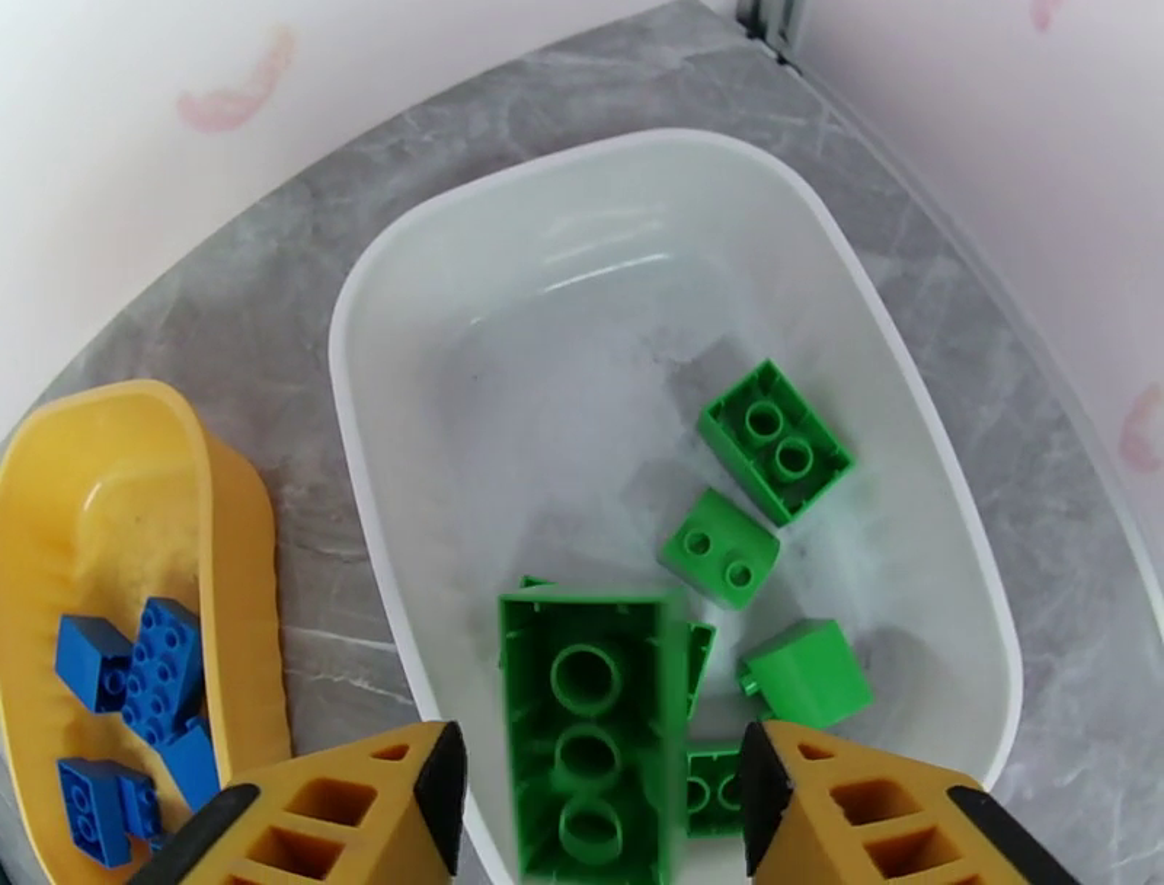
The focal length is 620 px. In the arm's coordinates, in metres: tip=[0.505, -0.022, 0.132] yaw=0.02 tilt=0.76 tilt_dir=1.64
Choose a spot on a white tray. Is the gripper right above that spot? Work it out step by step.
White tray: pixel (437, 293)
Going straight down, the gripper lands at: (621, 682)
Error right in the picture ≈ -0.062 m
Error up in the picture ≈ 0.134 m
Picture right, in the arm's axes = (cos(yaw), sin(yaw)) = (cos(0.02), sin(0.02)) = (1.000, 0.020)
Picture up, in the arm's axes = (-sin(yaw), cos(yaw)) = (-0.020, 1.000)
Move = error right × picture right + error up × picture up = -0.062 × (1.000, 0.020) + 0.134 × (-0.020, 1.000) = (-0.065, 0.133) m
Goal = tip + move = (0.505, -0.022) + (-0.065, 0.133) = (0.440, 0.111) m
Length of the move = √((-0.065)² + 0.133²) = 0.148 m
Lined up (within 0.02 m)? 0.148 ≥ 0.02, so no
